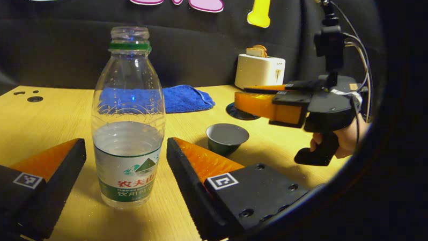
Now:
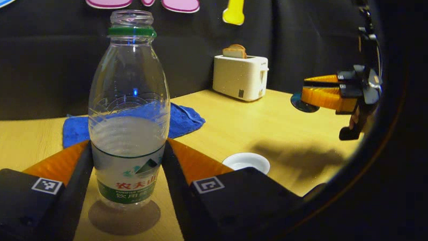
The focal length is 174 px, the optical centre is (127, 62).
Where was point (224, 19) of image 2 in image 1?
[249, 21]
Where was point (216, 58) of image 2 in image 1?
[240, 56]
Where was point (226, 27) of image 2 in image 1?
[251, 27]
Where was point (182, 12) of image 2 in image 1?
[207, 11]
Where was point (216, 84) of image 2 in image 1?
[238, 80]
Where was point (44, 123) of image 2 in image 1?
[84, 92]
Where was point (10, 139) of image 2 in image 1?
[53, 100]
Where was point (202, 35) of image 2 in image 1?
[227, 33]
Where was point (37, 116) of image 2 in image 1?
[80, 86]
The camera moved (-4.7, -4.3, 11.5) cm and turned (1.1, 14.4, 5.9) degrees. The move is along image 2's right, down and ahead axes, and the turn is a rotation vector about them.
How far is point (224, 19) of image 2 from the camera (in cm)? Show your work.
Same point in image 1: (249, 21)
Lens distortion: too large to triangulate
Depth by eye ≈ 58.2 cm
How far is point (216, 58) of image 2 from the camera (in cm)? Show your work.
Same point in image 1: (240, 56)
Lens distortion: too large to triangulate
Depth by eye ≈ 62.8 cm
